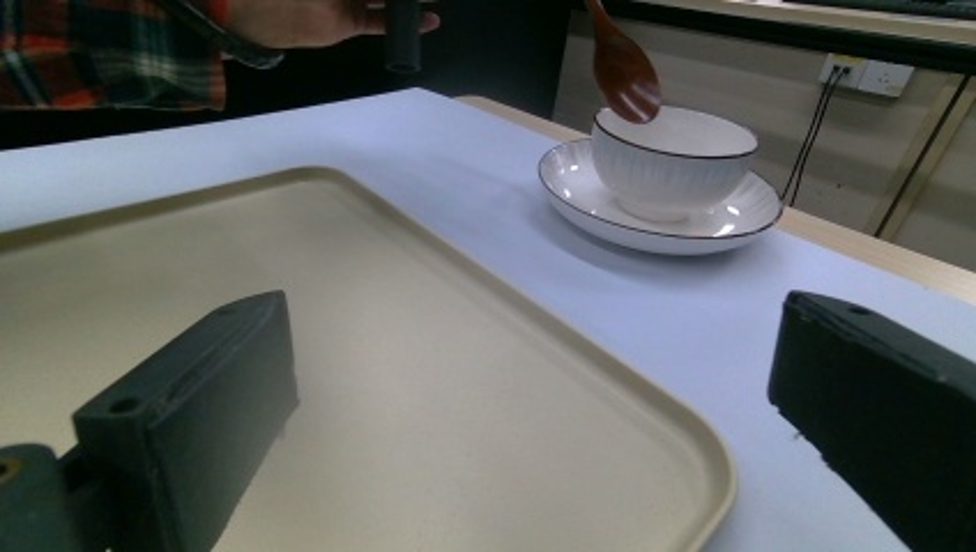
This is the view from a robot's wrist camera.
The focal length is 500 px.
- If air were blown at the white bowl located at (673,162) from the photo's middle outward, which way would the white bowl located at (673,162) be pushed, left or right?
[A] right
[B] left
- A
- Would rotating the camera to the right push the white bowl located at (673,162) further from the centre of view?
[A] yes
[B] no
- B
